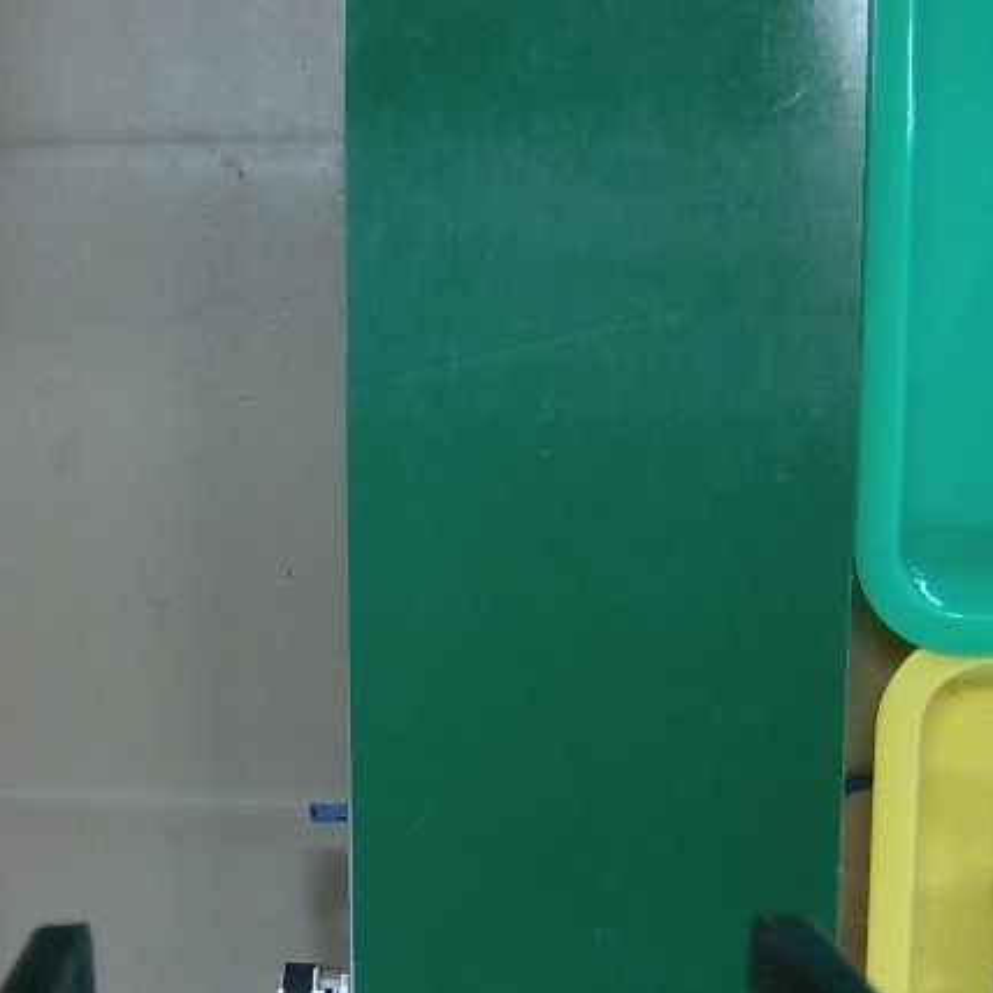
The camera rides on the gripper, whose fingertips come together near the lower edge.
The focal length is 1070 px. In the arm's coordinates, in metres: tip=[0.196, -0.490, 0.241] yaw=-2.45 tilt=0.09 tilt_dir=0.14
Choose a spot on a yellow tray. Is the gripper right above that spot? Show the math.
Yellow tray: at (973, 764)
Spot straight below the gripper: (420, 722)
Gap right in the picture ≈ 0.197 m
Gap up in the picture ≈ -0.030 m
Picture right, in the arm's axes = (cos(yaw), sin(yaw)) = (cos(-2.45), sin(-2.45)) = (-0.770, -0.638)
Picture up, in the arm's axes = (-sin(yaw), cos(yaw)) = (0.638, -0.770)
Move = gap right × picture right + gap up × picture up = 0.197 × (-0.770, -0.638) + (-0.030) × (0.638, -0.770) = (-0.171, -0.103) m
Goal = tip + move = (0.196, -0.490) + (-0.171, -0.103) = (0.025, -0.593) m
Distance to move = √((-0.171)² + (-0.103)²) = 0.200 m
Lined up (within 0.02 m)? 0.200 ≥ 0.02, so no
